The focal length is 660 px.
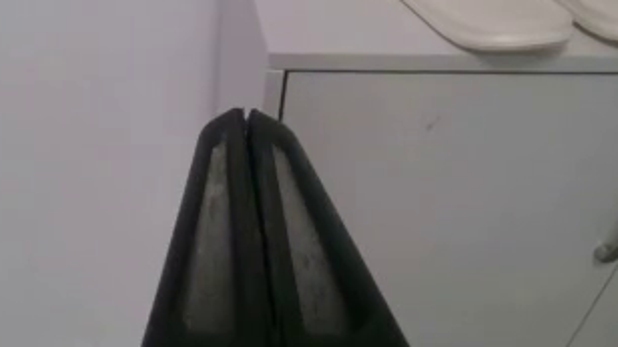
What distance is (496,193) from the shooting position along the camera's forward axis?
355mm

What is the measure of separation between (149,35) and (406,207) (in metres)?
0.27

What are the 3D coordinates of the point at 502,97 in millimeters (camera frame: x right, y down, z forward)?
(85, -35, 315)

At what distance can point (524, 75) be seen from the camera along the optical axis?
1.021 feet

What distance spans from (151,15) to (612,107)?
1.067 ft

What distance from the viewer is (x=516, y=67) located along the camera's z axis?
30.7 centimetres

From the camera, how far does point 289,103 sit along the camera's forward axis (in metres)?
0.29

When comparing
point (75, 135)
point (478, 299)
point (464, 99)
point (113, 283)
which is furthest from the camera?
point (113, 283)

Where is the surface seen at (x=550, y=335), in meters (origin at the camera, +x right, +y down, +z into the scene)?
(0.150, 0.103, 0.448)

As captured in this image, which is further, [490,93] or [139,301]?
[139,301]

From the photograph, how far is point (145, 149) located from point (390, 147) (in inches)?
12.36

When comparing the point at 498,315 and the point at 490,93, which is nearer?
the point at 490,93

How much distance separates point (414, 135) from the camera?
1.043ft

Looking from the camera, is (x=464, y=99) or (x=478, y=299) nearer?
(x=464, y=99)

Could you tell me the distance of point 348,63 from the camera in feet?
0.93

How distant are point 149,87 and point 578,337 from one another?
36.1 cm

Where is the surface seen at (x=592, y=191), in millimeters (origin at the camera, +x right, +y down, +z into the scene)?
(144, 9, 369)

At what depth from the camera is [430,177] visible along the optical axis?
1.107 feet

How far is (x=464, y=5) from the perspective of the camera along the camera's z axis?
309mm

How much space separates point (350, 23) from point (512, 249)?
0.17 meters

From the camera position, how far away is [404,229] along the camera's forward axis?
0.36 metres

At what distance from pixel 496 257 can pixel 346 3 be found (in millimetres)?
169

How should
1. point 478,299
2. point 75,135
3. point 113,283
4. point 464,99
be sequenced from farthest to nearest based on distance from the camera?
point 113,283 → point 75,135 → point 478,299 → point 464,99
